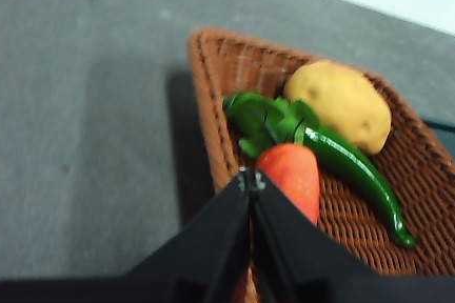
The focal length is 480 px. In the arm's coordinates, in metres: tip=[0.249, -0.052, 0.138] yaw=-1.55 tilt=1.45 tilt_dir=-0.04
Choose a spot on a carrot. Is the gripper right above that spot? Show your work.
Carrot: pixel (292, 177)
Where the gripper would land: below the picture
Gap right in the picture ~ 0.057 m
Gap up in the picture ~ 0.116 m
Picture right, in the arm's axes = (cos(yaw), sin(yaw)) = (cos(-1.55), sin(-1.55)) = (0.021, -1.000)
Picture up, in the arm's axes = (-sin(yaw), cos(yaw)) = (1.000, 0.021)
Move = gap right * picture right + gap up * picture up = 0.057 * (0.021, -1.000) + 0.116 * (1.000, 0.021) = (0.117, -0.055) m
Target = tip + move = (0.249, -0.052) + (0.117, -0.055) = (0.366, -0.107) m
Length of the move = sqrt(0.117**2 + (-0.055)**2) = 0.129 m
Lined up (within 0.02 m)? 0.129 >= 0.02, so no
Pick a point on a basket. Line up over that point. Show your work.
Basket: pixel (454, 219)
Where the gripper would land: below the picture
Gap right in the picture ~ 0.182 m
Gap up in the picture ~ 0.137 m
Picture right, in the arm's axes = (cos(yaw), sin(yaw)) = (cos(-1.55), sin(-1.55)) = (0.021, -1.000)
Picture up, in the arm's axes = (-sin(yaw), cos(yaw)) = (1.000, 0.021)
Move = gap right * picture right + gap up * picture up = 0.182 * (0.021, -1.000) + 0.137 * (1.000, 0.021) = (0.141, -0.179) m
Target = tip + move = (0.249, -0.052) + (0.141, -0.179) = (0.390, -0.231) m
Length of the move = sqrt(0.141**2 + (-0.179)**2) = 0.228 m
Lined up already (within 0.02 m)? 0.228 >= 0.02, so no
